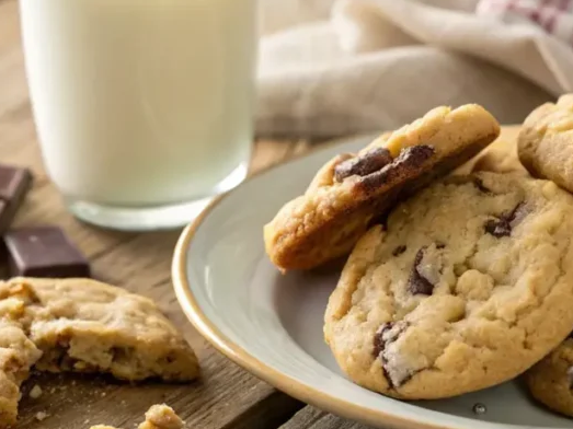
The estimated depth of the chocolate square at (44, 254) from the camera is 23.5 in.
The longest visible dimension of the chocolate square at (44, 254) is 1.0 in.
